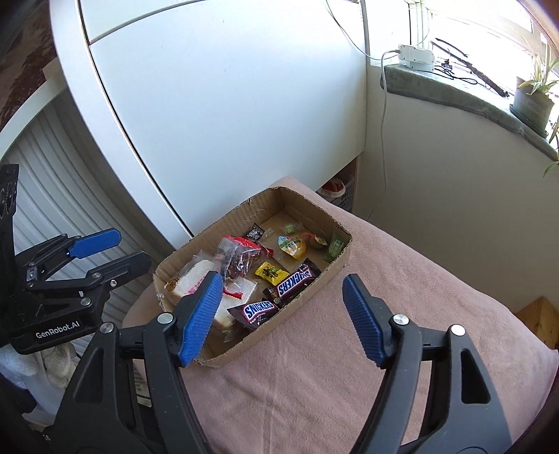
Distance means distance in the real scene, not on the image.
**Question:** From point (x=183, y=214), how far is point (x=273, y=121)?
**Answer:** Around 0.238 metres.

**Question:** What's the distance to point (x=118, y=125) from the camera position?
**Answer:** Point (x=118, y=125) sits about 0.196 metres away.

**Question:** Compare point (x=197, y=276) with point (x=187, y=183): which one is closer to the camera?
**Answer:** point (x=197, y=276)

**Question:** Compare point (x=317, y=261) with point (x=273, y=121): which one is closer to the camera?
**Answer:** Point (x=317, y=261) is nearer the lens.

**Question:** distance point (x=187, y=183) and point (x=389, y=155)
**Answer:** I get 0.601 metres.

